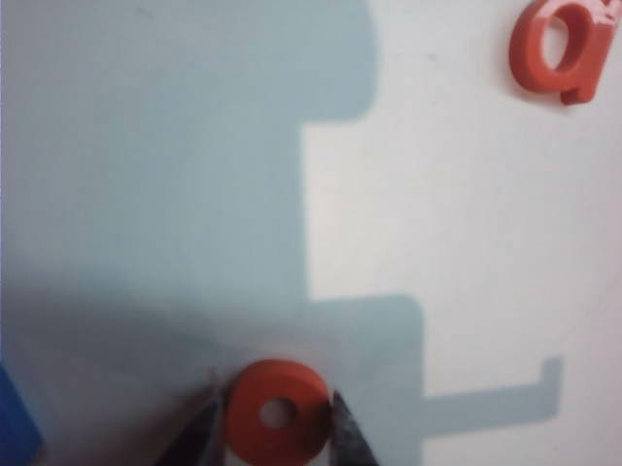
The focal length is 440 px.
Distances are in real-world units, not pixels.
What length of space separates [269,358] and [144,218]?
0.132 ft

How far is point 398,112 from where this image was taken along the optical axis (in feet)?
0.300

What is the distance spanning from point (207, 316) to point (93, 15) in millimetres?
60

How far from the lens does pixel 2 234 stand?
3.26 inches

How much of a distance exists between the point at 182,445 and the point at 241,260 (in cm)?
3.5

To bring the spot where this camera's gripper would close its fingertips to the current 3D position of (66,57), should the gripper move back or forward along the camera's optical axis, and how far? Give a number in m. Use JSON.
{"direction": "back", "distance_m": 0.017}

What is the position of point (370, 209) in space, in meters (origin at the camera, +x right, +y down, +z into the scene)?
(0.012, -0.005, 0.095)

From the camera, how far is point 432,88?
0.092m

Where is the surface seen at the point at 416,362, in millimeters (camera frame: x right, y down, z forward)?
(24, 31, 105)

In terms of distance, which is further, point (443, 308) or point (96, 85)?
point (443, 308)

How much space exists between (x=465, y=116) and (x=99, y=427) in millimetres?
102

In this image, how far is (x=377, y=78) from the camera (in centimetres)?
8.9

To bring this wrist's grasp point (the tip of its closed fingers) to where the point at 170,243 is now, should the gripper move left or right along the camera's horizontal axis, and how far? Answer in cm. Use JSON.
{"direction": "left", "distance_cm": 2.0}

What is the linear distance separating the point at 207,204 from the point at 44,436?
0.060m

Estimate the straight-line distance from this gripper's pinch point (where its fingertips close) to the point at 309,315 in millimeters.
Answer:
20

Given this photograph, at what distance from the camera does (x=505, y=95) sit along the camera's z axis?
0.095 meters

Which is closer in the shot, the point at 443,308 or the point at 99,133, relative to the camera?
the point at 99,133

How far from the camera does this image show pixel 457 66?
0.301 ft

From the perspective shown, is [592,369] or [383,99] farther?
[592,369]

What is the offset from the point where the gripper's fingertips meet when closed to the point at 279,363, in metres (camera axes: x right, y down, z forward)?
(0.001, -0.008, 0.000)

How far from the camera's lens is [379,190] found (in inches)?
3.71

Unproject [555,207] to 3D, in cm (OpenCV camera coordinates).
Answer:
(5.6, -0.6, 10.3)

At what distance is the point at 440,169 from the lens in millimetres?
96

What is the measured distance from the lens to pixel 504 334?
108 millimetres
